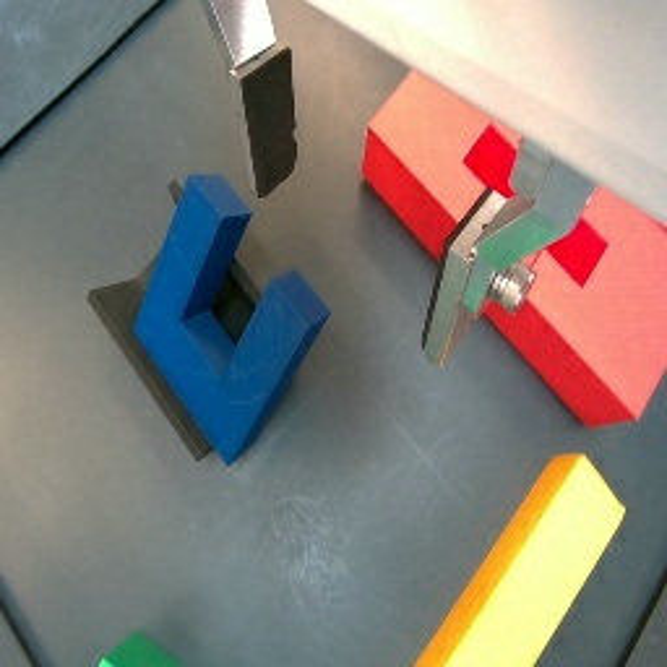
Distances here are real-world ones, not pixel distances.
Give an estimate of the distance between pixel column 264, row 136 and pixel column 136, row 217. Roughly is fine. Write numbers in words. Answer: Two hundred twelve millimetres
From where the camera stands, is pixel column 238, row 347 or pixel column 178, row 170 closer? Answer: Pixel column 238, row 347
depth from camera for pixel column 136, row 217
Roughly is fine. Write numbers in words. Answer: Three hundred thirty-one millimetres
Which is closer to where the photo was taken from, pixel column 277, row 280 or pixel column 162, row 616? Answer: Pixel column 277, row 280
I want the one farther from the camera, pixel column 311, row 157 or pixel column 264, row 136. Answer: Pixel column 311, row 157
